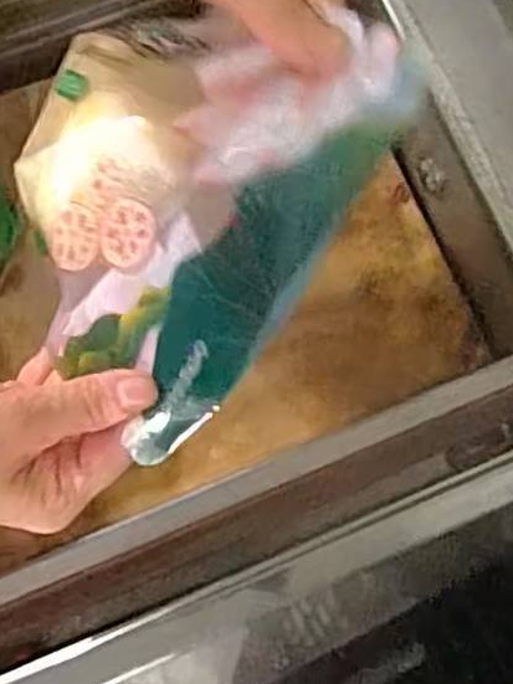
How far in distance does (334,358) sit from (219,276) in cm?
19.1

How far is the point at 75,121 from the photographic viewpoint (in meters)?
0.377

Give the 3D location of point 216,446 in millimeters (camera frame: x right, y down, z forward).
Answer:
(-23, 62, 486)

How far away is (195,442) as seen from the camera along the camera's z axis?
0.486m

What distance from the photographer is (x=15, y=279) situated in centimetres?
51.7

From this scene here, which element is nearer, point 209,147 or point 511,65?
point 209,147

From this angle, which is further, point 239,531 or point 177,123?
point 239,531

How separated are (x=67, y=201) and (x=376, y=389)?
228 mm

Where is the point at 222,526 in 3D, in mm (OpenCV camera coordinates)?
(-17, 96, 424)

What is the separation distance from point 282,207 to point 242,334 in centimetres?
5.2

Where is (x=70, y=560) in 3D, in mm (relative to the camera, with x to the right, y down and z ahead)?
(-94, 110, 417)

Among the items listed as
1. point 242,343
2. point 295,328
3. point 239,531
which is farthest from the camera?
point 295,328

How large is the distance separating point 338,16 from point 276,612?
0.862 m

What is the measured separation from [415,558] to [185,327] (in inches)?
30.28

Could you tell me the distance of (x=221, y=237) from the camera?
323mm

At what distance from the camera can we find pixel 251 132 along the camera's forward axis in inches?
12.70

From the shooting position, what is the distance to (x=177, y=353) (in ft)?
1.095

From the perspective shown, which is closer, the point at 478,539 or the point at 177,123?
the point at 177,123

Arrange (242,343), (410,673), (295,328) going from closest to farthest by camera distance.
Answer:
(242,343), (295,328), (410,673)

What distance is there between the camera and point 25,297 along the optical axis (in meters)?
0.523

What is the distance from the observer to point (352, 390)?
1.629ft

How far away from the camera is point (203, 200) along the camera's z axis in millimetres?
328

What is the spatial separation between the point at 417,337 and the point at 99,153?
0.239 metres
